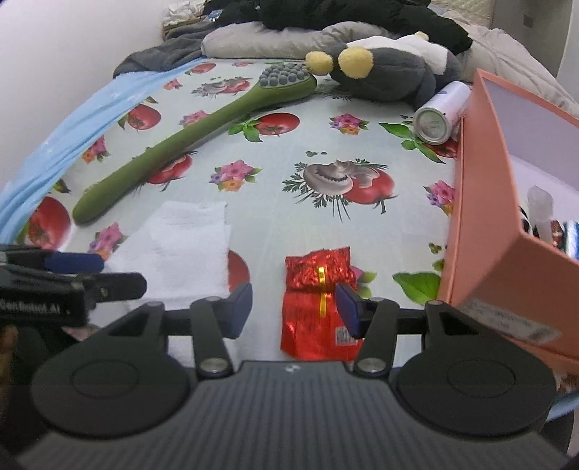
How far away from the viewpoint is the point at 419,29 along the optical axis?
1.434 ft

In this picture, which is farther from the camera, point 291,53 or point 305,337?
point 291,53

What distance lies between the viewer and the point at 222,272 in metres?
0.226

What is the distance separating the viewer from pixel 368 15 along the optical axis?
48.4 cm

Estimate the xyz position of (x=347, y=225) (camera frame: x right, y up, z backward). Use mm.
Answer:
(52, 0, -255)

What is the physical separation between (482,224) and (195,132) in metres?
0.356

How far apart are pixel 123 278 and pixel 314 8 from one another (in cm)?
76.4

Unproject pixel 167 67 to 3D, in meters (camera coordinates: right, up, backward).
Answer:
(-0.365, 0.456, -0.617)

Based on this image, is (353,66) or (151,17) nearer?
(353,66)

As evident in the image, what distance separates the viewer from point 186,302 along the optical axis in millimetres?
204

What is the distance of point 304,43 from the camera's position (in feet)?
1.822

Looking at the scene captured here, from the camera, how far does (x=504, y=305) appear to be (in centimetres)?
12.0

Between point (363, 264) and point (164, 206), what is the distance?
0.221m

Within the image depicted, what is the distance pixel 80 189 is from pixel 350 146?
1.235 feet

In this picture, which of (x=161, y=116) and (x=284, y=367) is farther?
(x=161, y=116)

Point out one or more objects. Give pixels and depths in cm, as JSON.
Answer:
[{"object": "crinkly red foil packet", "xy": [318, 289], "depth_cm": 19.3}]

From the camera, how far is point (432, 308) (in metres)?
0.089

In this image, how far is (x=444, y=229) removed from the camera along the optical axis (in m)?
0.245
